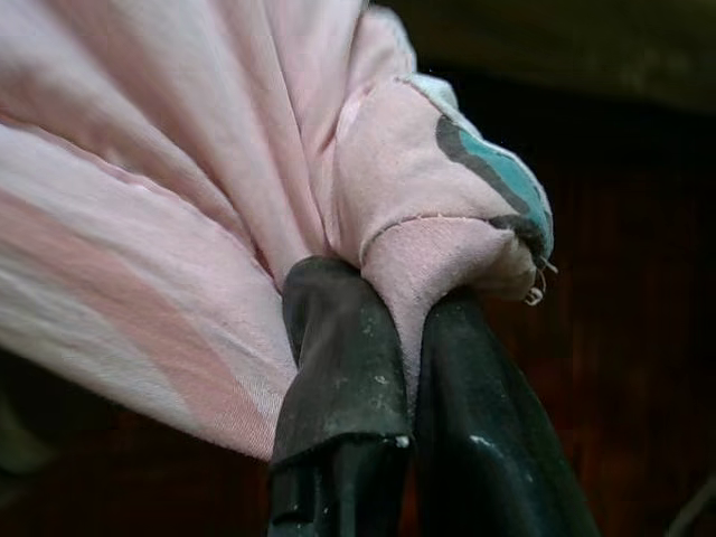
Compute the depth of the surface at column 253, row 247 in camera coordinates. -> 10.7 cm.
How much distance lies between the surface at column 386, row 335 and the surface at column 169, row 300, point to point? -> 5.4 cm.
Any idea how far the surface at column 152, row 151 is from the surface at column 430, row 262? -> 7.3 cm.
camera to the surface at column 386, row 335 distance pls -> 6.1 cm.
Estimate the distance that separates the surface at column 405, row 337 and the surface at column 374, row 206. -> 2.4 cm.
